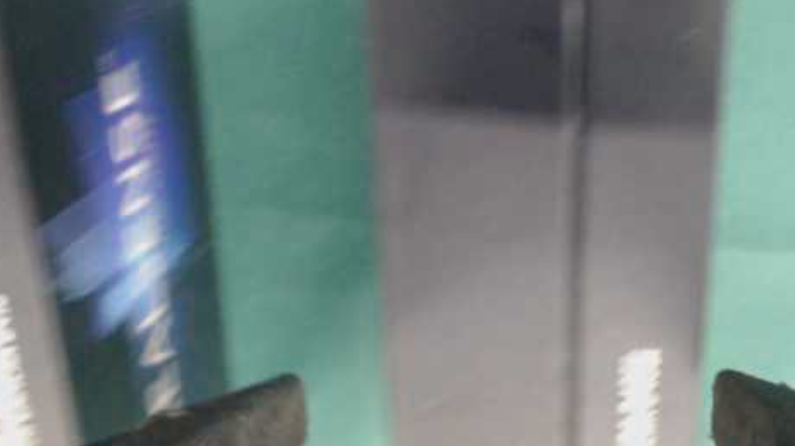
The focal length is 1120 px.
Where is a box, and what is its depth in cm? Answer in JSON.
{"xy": [546, 86], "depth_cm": 16.8}
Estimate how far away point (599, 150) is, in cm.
17.2
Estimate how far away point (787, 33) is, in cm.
24.6
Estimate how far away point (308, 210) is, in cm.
26.9
